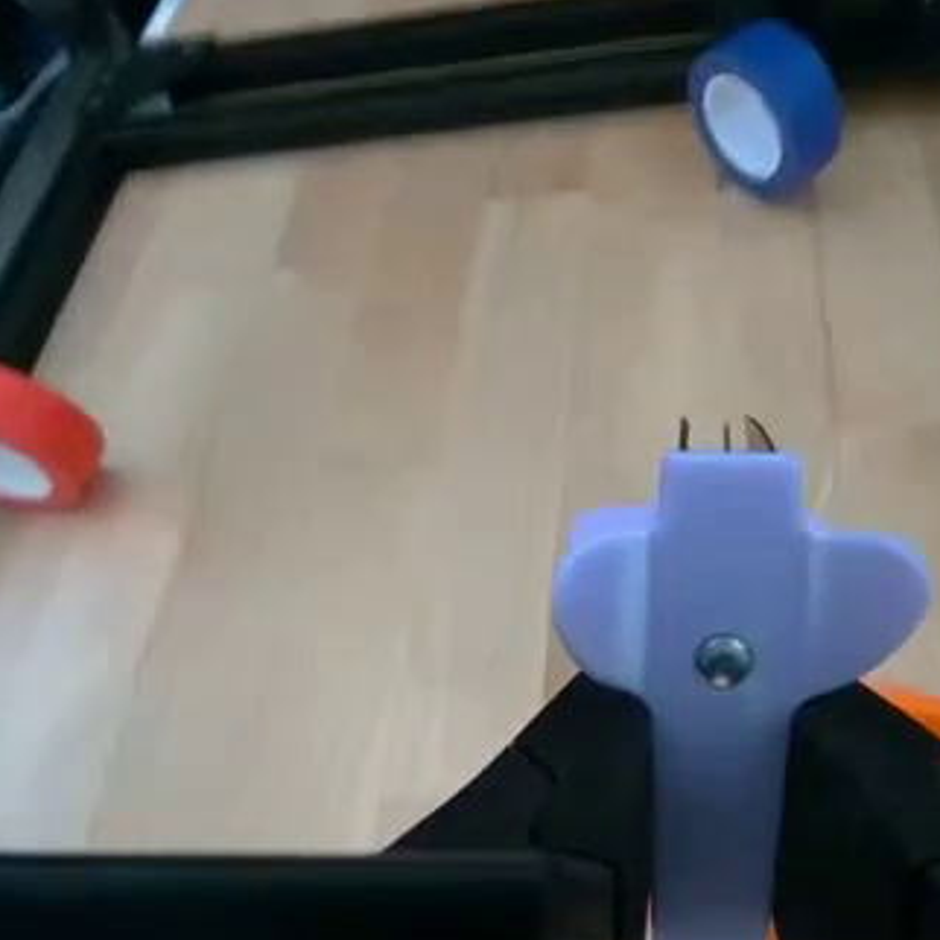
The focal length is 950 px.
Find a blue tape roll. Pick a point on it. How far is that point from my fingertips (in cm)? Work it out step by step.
Where the fingertips would meet: at (694, 671), depth ≈ 11.0 cm
Blue tape roll: at (763, 91), depth ≈ 35.0 cm
Forward = object depth - fingertip depth = 35.0 - 11.0 = 24.0 cm
Right of the fingertips ≈ 4.8 cm
Down from the fingertips ≈ -17.3 cm
Total distance = √(forward² + right² + down²) = √(24.0² + 4.8² + (-17.3)²) = 30.0 cm
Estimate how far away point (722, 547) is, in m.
0.08
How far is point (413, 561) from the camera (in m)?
0.32
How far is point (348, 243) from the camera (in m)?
0.42
